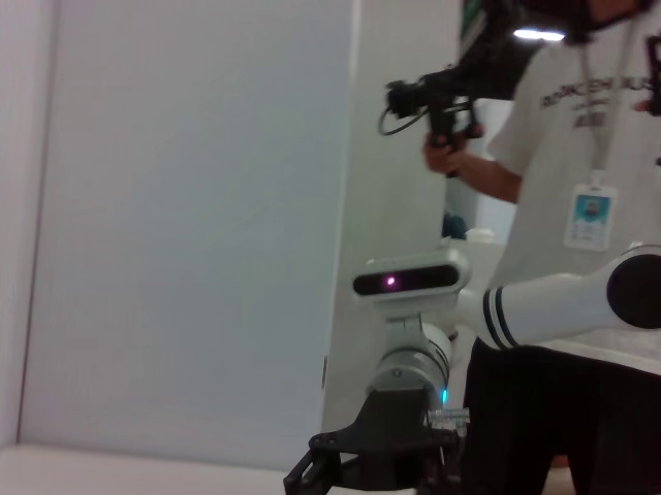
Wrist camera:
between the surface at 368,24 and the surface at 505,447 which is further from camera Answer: The surface at 368,24 is deeper.
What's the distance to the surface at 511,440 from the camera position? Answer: It's about 1.00 m away.
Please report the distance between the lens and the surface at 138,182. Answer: Depth: 0.83 m.
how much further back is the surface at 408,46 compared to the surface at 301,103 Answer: The gap is 1.02 m.
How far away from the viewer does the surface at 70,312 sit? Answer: Close to 0.83 m.
